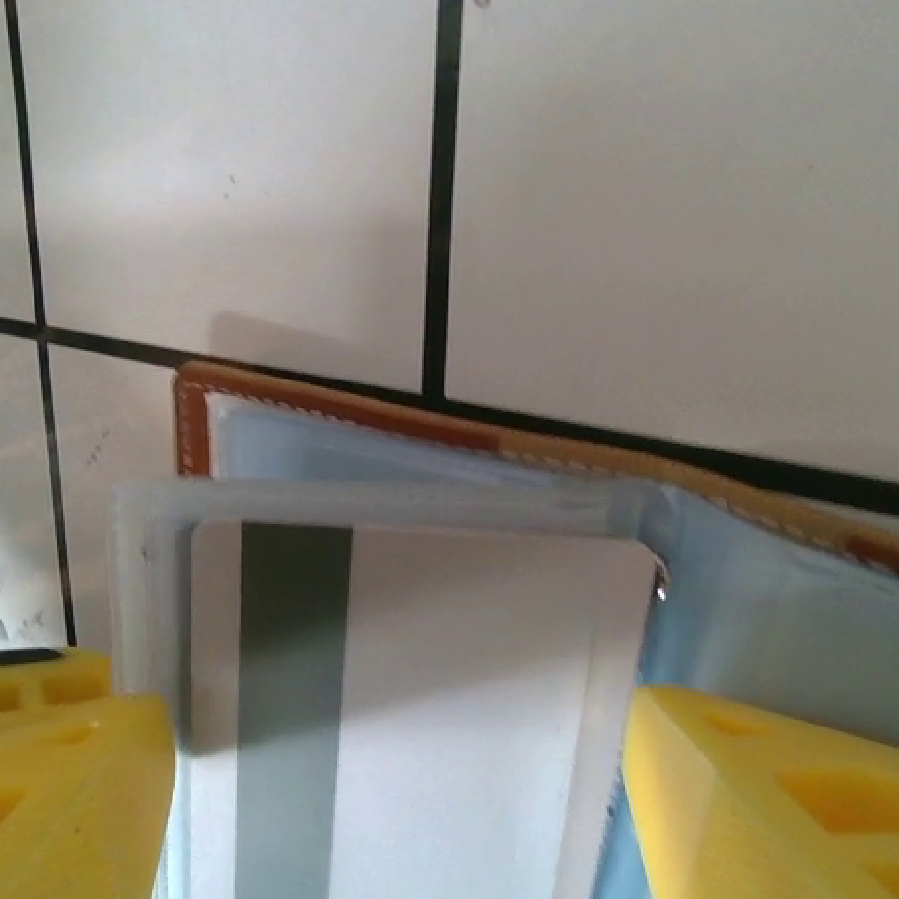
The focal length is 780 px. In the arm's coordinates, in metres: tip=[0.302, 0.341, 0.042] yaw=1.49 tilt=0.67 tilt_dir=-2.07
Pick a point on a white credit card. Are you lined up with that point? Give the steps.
White credit card: pixel (440, 714)
Going straight down, the gripper lands at: (424, 708)
Offset right in the image ≈ 0.001 m
Offset up in the image ≈ -0.001 m
Image right, in the arm's axes = (cos(yaw), sin(yaw)) = (cos(1.49), sin(1.49)) = (0.081, 0.997)
Image up, in the arm's axes = (-sin(yaw), cos(yaw)) = (-0.997, 0.081)
Move = offset right × image right + offset up × image up = 0.001 × (0.081, 0.997) + (-0.001) × (-0.997, 0.081) = (0.001, 0.001) m
New position = tip + move = (0.302, 0.341) + (0.001, 0.001) = (0.303, 0.342) m
Distance to move = √(0.001² + 0.001²) = 0.001 m
Lined up (within 0.02 m)? 0.001 < 0.02, so yes
